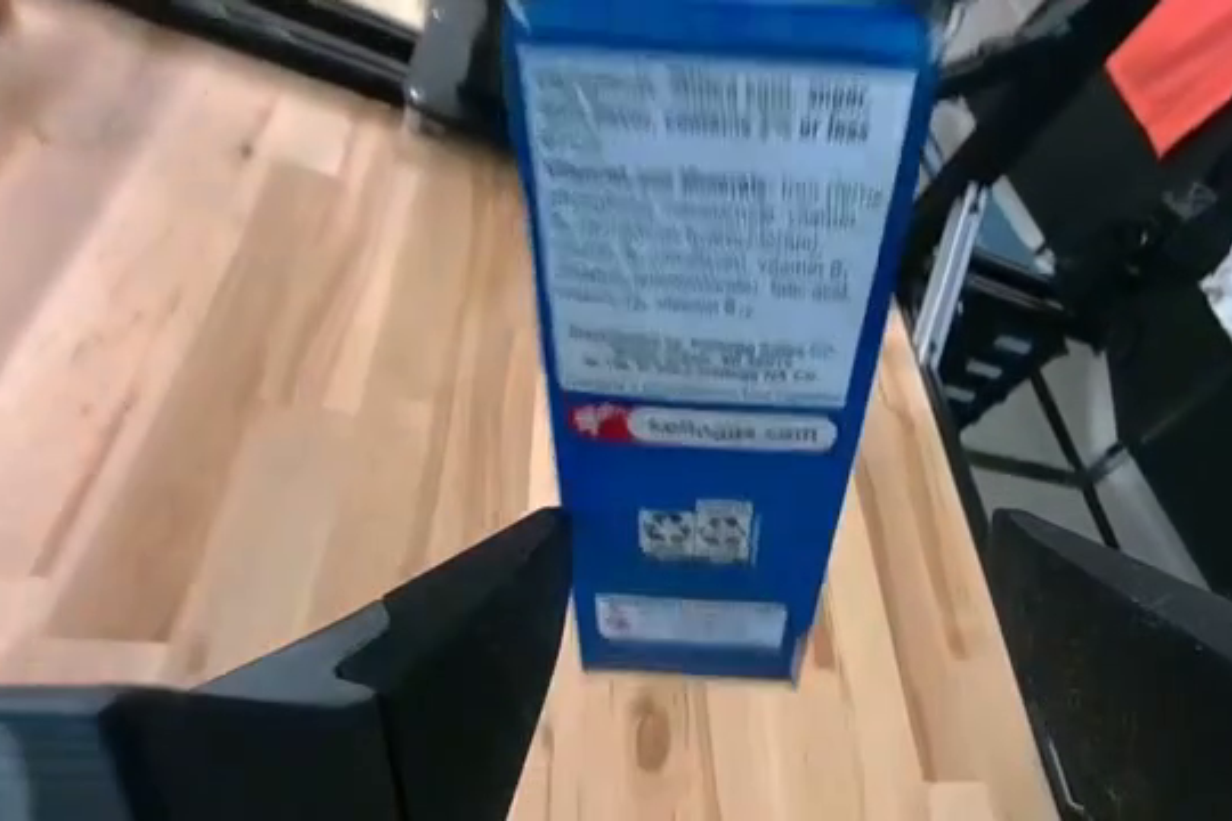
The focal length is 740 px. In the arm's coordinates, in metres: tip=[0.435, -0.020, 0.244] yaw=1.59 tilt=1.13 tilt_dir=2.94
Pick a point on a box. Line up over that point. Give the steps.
Box: pixel (708, 320)
Spot straight below the gripper: (788, 549)
Gap right in the picture ≈ -0.026 m
Gap up in the picture ≈ 0.011 m
Picture right, in the arm's axes = (cos(yaw), sin(yaw)) = (cos(1.59), sin(1.59)) = (-0.019, 1.000)
Picture up, in the arm's axes = (-sin(yaw), cos(yaw)) = (-1.000, -0.019)
Move = gap right × picture right + gap up × picture up = -0.026 × (-0.019, 1.000) + 0.011 × (-1.000, -0.019) = (-0.011, -0.026) m
Goal = tip + move = (0.435, -0.020) + (-0.011, -0.026) = (0.424, -0.046) m
Length of the move = √((-0.011)² + (-0.026)²) = 0.028 m
Lined up already (within 0.02 m)? 0.028 ≥ 0.02, so no
